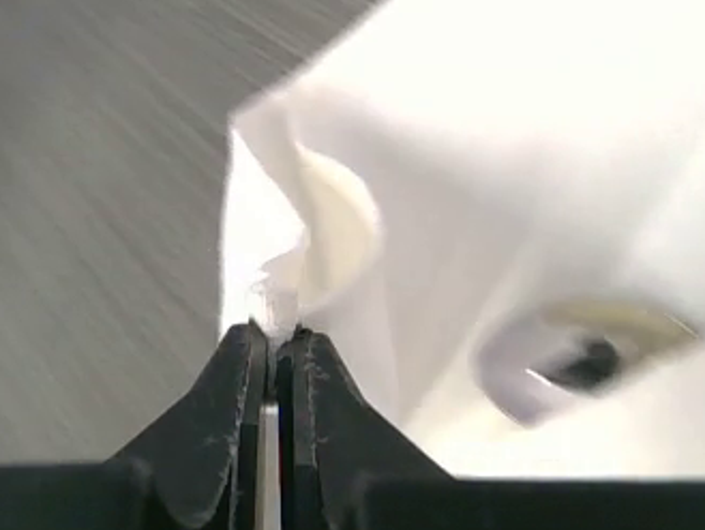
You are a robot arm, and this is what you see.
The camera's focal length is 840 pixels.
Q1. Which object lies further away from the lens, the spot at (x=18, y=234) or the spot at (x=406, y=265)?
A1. the spot at (x=18, y=234)

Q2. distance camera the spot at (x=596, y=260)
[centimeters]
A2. 24.9 centimetres

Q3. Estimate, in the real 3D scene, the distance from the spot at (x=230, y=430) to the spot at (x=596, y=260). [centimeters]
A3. 17.6 centimetres

